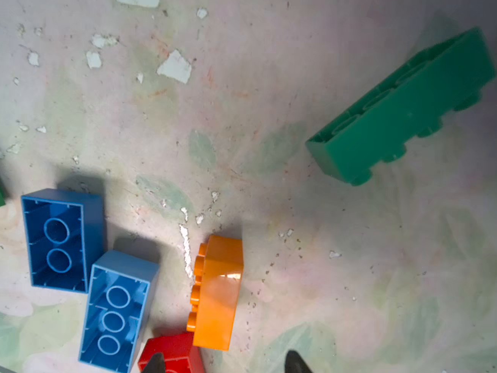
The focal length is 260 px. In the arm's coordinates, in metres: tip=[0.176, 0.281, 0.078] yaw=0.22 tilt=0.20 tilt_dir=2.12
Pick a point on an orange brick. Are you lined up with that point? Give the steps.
Orange brick: pixel (219, 261)
Spot straight below the gripper: (225, 308)
Error right in the image ≈ -0.003 m
Error up in the image ≈ 0.022 m
Image right, in the arm's axes = (cos(yaw), sin(yaw)) = (cos(0.22), sin(0.22)) = (0.976, 0.218)
Image up, in the arm's axes = (-sin(yaw), cos(yaw)) = (-0.218, 0.976)
Move = error right × image right + error up × image up = -0.003 × (0.976, 0.218) + 0.022 × (-0.218, 0.976) = (-0.008, 0.021) m
Target = tip + move = (0.176, 0.281) + (-0.008, 0.021) = (0.168, 0.302) m
Length of the move = √((-0.008)² + 0.021²) = 0.022 m
Lined up (within 0.02 m)? 0.022 ≥ 0.02, so no
